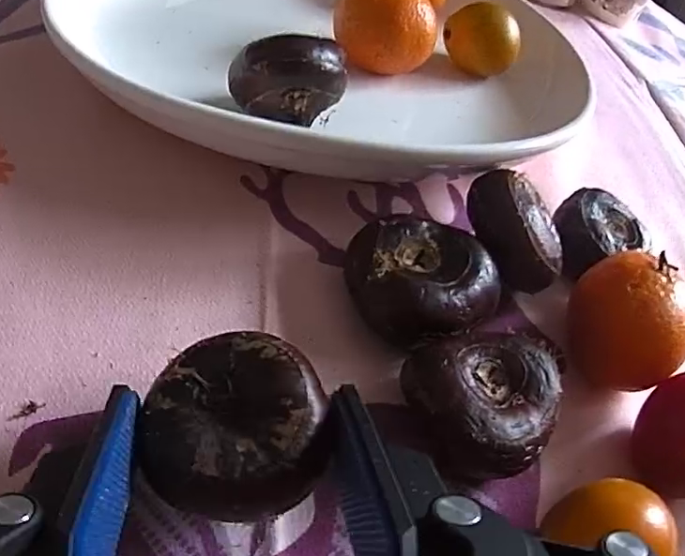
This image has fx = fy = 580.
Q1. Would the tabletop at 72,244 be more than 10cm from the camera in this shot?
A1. Yep.

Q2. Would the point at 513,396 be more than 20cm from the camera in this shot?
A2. Nope.

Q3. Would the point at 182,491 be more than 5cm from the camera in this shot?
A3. Yep.

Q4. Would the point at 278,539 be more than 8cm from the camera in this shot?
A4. Yep.

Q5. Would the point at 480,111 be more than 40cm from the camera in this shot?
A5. Nope.

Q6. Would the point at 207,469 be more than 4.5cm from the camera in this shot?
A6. Yep.

